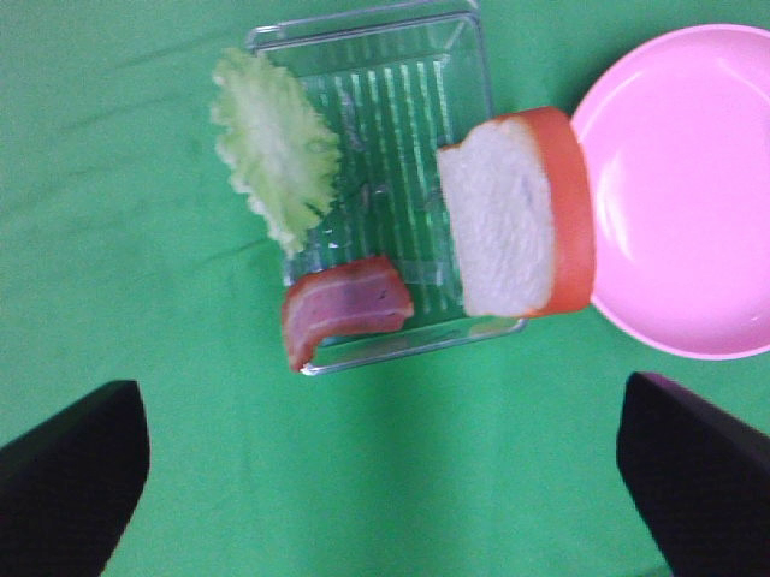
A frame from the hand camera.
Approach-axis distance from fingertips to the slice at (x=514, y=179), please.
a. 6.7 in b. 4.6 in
a
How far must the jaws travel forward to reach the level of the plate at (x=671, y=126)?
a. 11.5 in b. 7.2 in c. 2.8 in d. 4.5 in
a
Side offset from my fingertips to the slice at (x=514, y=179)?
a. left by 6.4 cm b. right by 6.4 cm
b
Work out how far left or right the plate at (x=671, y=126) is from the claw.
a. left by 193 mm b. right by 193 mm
b
